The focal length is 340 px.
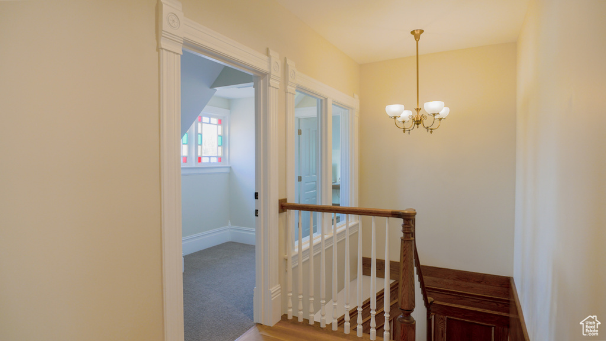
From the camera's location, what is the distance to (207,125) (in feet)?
17.4

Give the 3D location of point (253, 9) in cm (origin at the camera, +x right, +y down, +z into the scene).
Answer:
(-36, -117, 249)

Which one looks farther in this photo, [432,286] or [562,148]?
[432,286]

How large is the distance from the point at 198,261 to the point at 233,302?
1.46 m

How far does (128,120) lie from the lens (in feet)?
5.39

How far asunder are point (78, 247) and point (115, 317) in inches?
15.7

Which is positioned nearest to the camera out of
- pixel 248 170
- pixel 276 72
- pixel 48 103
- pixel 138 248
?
pixel 48 103

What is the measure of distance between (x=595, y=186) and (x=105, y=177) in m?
2.03

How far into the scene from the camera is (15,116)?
1.26 meters

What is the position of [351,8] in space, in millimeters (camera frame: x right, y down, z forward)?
(408, -1370, 2910)

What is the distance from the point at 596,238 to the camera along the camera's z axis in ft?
4.25

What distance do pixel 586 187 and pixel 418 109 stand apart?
2.11 m

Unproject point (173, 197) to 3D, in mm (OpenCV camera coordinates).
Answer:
(-704, 147, 1872)

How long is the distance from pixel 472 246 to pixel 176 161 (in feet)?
11.5

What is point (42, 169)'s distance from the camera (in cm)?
134

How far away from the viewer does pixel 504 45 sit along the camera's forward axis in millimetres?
3775

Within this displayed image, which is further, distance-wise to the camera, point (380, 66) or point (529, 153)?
point (380, 66)

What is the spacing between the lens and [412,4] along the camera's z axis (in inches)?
112

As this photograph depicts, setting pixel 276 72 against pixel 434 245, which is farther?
pixel 434 245

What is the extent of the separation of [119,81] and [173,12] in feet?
1.64

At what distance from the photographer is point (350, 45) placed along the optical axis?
3857 millimetres

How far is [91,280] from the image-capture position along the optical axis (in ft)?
4.95

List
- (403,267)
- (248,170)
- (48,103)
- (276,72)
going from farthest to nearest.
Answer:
(248,170), (276,72), (403,267), (48,103)
